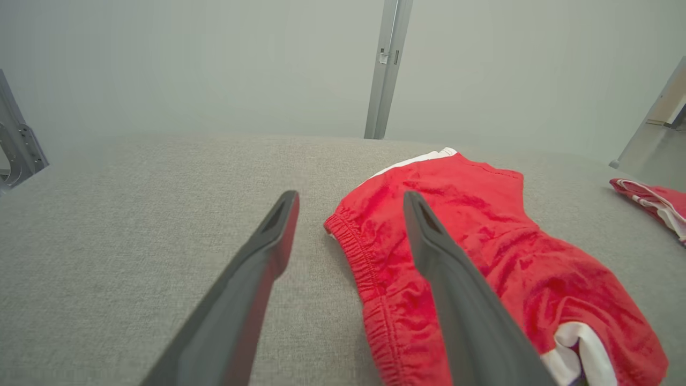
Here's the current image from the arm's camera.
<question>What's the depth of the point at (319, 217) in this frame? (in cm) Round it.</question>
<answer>28 cm</answer>
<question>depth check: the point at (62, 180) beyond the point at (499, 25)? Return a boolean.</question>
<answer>false</answer>
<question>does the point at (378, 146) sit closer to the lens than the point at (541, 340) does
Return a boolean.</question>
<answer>false</answer>
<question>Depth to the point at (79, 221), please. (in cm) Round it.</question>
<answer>24 cm</answer>
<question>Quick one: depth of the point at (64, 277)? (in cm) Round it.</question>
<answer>19 cm</answer>
